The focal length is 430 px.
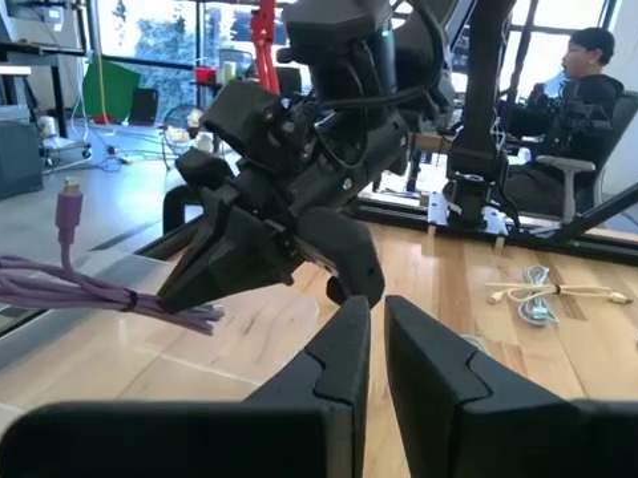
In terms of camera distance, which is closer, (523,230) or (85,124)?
(523,230)

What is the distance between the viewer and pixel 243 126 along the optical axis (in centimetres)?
25.0

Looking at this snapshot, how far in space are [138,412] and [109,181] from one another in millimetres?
4059

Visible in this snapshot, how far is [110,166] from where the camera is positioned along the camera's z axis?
13.334 feet

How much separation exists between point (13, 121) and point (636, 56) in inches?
194.12

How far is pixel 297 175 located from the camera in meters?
0.270

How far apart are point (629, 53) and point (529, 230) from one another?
4.040 metres

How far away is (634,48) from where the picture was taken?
139.50 inches

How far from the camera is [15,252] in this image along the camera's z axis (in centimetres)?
233.9

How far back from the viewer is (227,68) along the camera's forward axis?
12.104 ft

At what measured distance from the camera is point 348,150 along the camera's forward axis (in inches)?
11.34

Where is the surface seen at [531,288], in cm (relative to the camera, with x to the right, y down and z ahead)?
(26.8, 6.3, 53.0)

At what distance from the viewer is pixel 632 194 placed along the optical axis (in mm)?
602

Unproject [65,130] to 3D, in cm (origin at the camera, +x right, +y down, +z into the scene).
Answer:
(-231.8, -99.3, 403.9)

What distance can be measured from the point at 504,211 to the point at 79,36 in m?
4.541

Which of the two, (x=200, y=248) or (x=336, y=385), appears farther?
(x=200, y=248)

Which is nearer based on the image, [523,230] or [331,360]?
[331,360]
